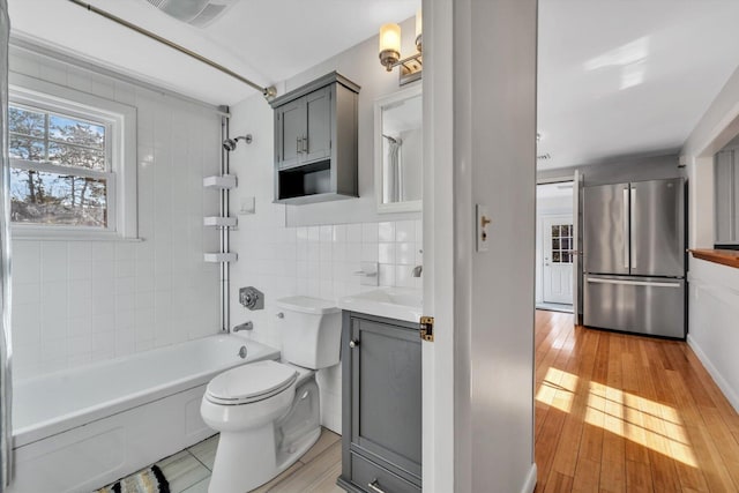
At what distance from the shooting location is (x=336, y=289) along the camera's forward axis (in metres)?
2.10

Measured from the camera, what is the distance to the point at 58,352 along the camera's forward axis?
2057 mm

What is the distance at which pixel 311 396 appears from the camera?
2.07m

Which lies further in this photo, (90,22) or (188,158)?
(188,158)

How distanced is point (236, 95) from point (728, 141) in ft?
13.4

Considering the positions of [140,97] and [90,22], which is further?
[140,97]

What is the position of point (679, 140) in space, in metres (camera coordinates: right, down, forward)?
(3.48, -1.19, 3.63)

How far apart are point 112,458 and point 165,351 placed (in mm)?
916

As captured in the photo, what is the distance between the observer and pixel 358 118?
1.99 meters

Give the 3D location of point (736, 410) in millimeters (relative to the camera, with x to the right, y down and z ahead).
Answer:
(2402, 1074, 2119)

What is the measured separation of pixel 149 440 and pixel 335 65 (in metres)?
2.49

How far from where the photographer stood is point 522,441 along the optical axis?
1.30m

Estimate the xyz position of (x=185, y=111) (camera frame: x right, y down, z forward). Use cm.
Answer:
(-152, -112, 267)

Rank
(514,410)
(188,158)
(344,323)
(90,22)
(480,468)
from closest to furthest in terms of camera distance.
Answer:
1. (480,468)
2. (514,410)
3. (344,323)
4. (90,22)
5. (188,158)

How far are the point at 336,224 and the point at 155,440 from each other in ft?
5.22

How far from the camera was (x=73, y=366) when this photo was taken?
6.93ft

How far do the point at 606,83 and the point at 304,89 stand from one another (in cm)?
221

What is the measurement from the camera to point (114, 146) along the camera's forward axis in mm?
2361

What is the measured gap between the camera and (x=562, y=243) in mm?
6672

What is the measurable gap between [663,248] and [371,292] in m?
3.93

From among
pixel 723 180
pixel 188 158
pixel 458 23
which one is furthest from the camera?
pixel 723 180

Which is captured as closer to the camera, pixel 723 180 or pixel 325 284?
pixel 325 284

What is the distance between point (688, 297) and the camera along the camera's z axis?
3580mm
